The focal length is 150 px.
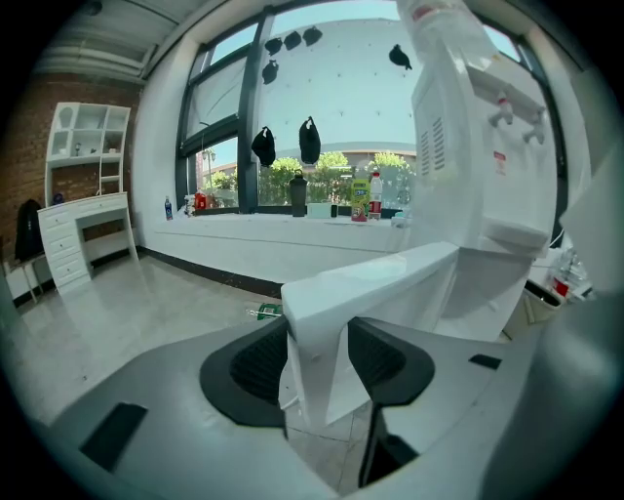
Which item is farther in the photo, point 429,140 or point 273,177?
point 273,177

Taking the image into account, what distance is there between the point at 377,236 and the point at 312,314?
1.574 ft

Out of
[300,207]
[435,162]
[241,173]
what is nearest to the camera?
[435,162]

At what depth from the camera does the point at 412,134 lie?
0.599 meters

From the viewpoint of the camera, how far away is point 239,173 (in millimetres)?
836

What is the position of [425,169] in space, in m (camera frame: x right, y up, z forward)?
(0.299, 0.215, 0.315)

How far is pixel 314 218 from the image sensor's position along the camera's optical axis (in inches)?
27.06

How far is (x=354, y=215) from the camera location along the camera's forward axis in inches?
23.65

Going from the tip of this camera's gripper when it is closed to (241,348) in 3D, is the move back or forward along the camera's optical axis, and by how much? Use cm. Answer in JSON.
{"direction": "back", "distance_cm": 5.8}

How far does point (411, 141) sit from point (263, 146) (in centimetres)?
87.7

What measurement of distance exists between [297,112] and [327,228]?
0.807 meters

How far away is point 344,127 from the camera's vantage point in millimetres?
691

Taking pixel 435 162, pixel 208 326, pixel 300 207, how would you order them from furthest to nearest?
pixel 300 207 > pixel 208 326 > pixel 435 162

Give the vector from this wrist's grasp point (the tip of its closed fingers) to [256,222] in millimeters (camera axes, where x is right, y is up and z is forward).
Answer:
(-262, 168, 500)

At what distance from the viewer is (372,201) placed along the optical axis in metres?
0.640

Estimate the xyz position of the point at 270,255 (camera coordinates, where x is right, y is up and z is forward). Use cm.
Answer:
(-19.8, -3.1, 63.4)

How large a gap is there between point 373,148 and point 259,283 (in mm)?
942

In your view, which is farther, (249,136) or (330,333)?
(249,136)

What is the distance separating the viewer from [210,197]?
1.097 metres

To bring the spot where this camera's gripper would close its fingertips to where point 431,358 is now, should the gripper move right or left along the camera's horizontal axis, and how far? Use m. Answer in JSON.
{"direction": "right", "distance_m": 0.038}

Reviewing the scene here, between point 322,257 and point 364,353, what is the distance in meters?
0.499

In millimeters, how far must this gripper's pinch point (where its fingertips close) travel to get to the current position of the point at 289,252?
511

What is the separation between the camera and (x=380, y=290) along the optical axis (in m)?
0.099

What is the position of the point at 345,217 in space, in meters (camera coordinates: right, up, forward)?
(0.150, 0.154, 0.707)

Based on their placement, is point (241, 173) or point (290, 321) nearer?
point (290, 321)

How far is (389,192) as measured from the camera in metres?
0.744

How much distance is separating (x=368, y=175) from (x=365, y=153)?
4.87 inches
